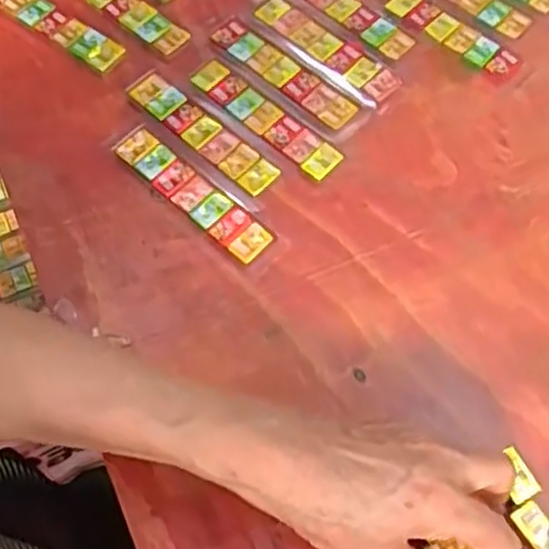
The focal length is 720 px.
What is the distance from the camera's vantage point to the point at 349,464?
1.098 feet

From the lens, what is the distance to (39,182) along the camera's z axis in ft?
1.51

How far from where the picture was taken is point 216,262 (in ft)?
1.45

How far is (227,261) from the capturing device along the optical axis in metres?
0.44

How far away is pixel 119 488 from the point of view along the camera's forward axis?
1.265 ft

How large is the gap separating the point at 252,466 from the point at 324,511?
37mm

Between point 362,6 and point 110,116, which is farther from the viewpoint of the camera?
point 362,6

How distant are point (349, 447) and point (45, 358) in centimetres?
14.4

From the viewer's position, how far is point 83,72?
19.45 inches

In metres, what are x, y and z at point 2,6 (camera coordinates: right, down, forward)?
(-0.202, -0.199, 0.510)

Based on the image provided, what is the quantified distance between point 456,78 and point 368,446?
0.958ft

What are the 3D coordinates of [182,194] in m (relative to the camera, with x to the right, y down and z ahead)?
(-0.059, -0.052, 0.455)

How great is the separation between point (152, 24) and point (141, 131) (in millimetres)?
96

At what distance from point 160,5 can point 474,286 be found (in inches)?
11.89

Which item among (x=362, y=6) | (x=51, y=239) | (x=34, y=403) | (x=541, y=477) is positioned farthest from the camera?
(x=362, y=6)

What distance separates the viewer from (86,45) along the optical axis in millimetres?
498

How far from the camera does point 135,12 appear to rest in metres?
0.51

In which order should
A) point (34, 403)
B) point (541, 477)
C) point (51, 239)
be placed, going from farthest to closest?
point (51, 239) → point (541, 477) → point (34, 403)

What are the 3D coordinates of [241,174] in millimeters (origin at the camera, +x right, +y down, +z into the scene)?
(-22, -65, 462)

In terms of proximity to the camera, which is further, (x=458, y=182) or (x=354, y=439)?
(x=458, y=182)

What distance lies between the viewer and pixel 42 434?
333mm

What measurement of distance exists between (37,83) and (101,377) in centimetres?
25.9
